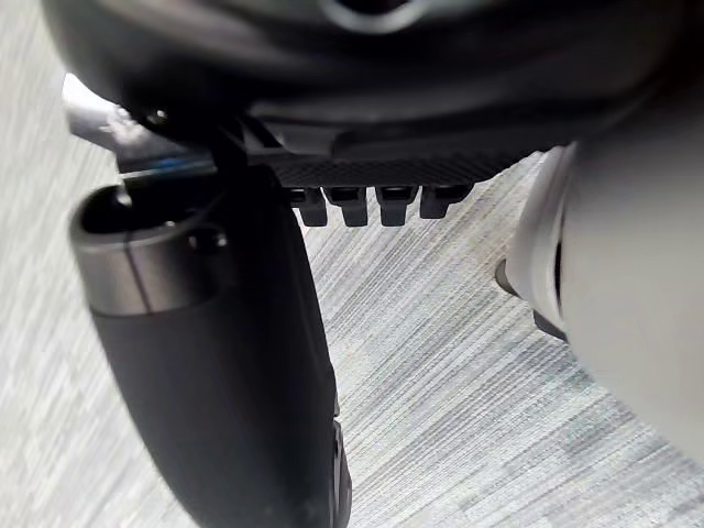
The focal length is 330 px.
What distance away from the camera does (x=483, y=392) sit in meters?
0.532

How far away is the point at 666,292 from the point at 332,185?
4.02 inches

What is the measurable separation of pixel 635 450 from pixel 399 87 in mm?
594

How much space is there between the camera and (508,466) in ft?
1.660

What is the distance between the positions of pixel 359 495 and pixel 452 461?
0.699 feet

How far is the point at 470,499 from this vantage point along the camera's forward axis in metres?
0.531

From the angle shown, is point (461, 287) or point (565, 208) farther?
point (461, 287)

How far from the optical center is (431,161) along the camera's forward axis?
64mm

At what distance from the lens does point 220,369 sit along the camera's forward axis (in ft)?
0.152

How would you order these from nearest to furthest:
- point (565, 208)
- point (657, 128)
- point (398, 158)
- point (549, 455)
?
point (398, 158)
point (657, 128)
point (565, 208)
point (549, 455)

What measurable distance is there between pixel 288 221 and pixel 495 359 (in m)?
0.539

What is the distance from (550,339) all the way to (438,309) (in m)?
0.174

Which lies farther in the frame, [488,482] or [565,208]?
[488,482]

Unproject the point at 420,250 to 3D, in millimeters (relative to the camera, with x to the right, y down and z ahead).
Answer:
(113, -33, 606)

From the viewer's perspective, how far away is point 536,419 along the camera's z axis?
492mm

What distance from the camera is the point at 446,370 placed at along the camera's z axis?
566 mm

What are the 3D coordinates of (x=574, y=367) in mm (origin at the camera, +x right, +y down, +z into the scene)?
(309, 143, 473)

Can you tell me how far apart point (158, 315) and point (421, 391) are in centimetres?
59.8

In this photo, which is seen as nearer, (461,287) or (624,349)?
(624,349)

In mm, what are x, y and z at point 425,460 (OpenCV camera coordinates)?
(114, 335, 573)

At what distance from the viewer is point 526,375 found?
19.80 inches

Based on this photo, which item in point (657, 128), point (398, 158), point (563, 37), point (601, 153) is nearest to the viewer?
point (563, 37)

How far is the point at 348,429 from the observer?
25.94 inches
